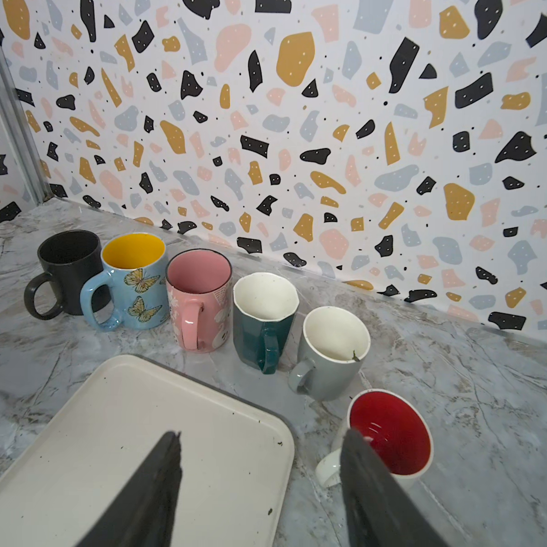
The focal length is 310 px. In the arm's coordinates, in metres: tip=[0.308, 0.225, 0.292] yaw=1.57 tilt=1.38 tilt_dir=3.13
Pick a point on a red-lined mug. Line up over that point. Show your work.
Red-lined mug: pixel (392, 436)
Spot straight below the gripper: below the picture
Gap right in the picture ≈ 0.171 m
Gap up in the picture ≈ 0.127 m
Picture right, in the arm's axes = (cos(yaw), sin(yaw)) = (cos(1.57), sin(1.57)) = (0.001, 1.000)
Picture up, in the arm's axes = (-sin(yaw), cos(yaw)) = (-1.000, 0.001)
Move = gap right × picture right + gap up × picture up = 0.171 × (0.001, 1.000) + 0.127 × (-1.000, 0.001) = (-0.127, 0.171) m
Goal = tip + move = (0.308, 0.225) + (-0.127, 0.171) = (0.181, 0.396) m
Length of the move = √((-0.127)² + 0.171²) = 0.213 m
Lined up before moving (within 0.02 m)? 0.213 ≥ 0.02, so no
